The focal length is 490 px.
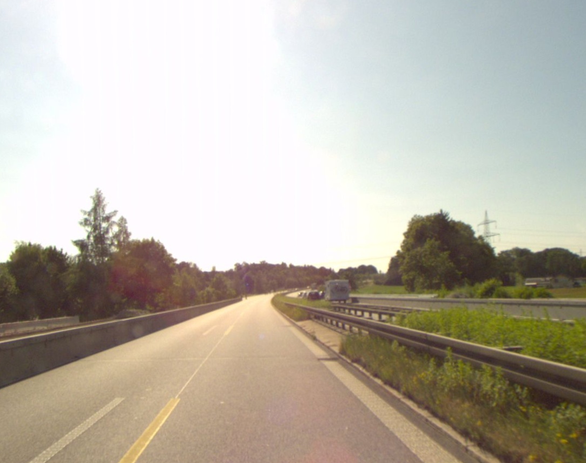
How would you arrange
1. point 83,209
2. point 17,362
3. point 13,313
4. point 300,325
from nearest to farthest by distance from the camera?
point 17,362, point 300,325, point 83,209, point 13,313

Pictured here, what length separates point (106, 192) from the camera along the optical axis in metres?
43.8

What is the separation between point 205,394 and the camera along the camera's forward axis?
26.0 ft

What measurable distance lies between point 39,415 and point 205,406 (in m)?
2.39

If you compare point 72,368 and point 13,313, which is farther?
point 13,313

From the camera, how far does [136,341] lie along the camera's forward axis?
17352mm

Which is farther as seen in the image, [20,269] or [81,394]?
[20,269]

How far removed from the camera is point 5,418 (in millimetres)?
6344

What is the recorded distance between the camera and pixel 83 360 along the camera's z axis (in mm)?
12109

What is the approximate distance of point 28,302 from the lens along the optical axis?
59329mm

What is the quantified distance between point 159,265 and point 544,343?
46517 mm

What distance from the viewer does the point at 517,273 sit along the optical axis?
124 ft

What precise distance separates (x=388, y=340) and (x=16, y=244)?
66.2 metres

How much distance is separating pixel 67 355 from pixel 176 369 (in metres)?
2.90

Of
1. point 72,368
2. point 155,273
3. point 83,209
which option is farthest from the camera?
point 155,273

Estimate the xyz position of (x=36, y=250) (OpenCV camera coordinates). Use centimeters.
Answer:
(-3491, 250, 6382)

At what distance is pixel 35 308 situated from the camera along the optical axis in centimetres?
6162

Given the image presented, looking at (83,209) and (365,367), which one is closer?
(365,367)

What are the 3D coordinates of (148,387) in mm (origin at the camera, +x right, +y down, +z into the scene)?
(-2716, 2851, 8575)

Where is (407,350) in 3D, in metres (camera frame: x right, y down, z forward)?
(1.90, 2.06, 8.47)

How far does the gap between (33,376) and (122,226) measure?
41.7 m

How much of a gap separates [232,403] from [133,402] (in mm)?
1622

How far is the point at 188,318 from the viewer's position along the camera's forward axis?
30.9 m
